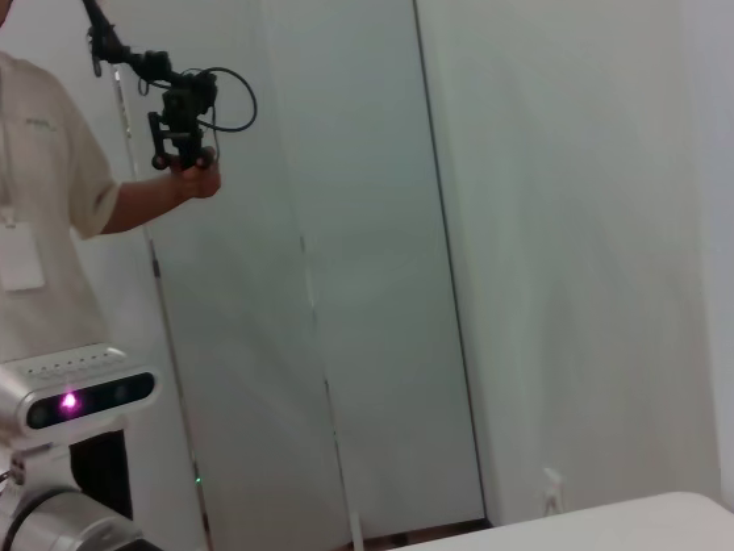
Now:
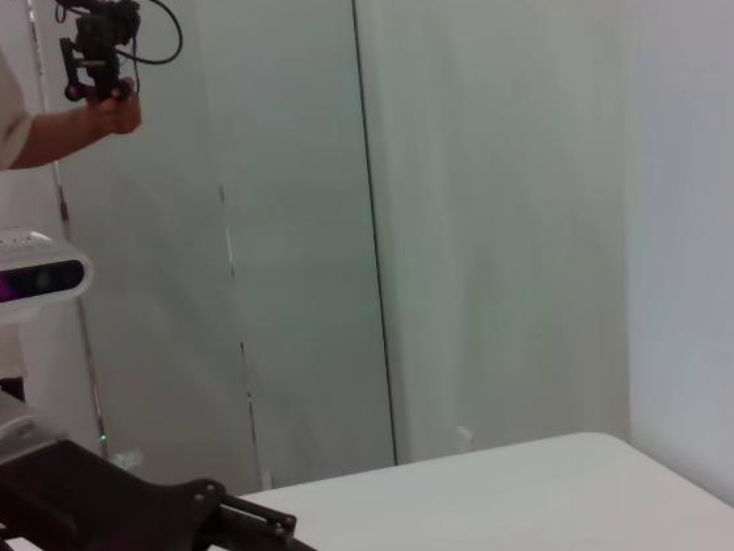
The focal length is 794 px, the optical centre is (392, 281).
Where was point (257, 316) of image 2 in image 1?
[339, 359]
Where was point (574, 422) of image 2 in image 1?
[661, 469]
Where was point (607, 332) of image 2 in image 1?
[690, 377]
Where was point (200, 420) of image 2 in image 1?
[289, 462]
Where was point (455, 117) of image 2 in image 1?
[525, 159]
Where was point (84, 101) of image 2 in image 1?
[169, 170]
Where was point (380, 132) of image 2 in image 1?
[452, 173]
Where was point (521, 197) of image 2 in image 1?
[594, 239]
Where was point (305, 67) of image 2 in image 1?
[377, 114]
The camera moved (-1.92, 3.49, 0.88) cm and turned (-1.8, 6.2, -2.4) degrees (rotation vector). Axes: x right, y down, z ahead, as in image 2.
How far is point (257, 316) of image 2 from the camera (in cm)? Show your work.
In image 1: (339, 359)
Lens distortion: small
Corrected for the turn = (339, 359) rotated by (1.8, -6.2, 2.4) degrees = (249, 331)
Shift in y = 331 - 316 = 15 px
Pixels from centre = 331 - 281 = 50 px
Depth = (focal length · move down - pixels from centre · move ahead) / shift = (794 · 3.49 - 50 · 0.88) / 15 = (2771.06 - 44) / 15 = 2727.06 / 15 = 181.8 cm
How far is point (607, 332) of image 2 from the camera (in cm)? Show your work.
In image 1: (690, 377)
Lens distortion: small
Corrected for the turn = (690, 377) rotated by (1.8, -6.2, 2.4) degrees = (591, 359)
Shift in y = 359 - 332 = 27 px
Pixels from centre = 359 - 281 = 78 px
Depth = (focal length · move down - pixels from centre · move ahead) / shift = (794 · 3.49 - 78 · 0.88) / 27 = (2771.06 - 68.64) / 27 = 2702.42 / 27 = 100.1 cm
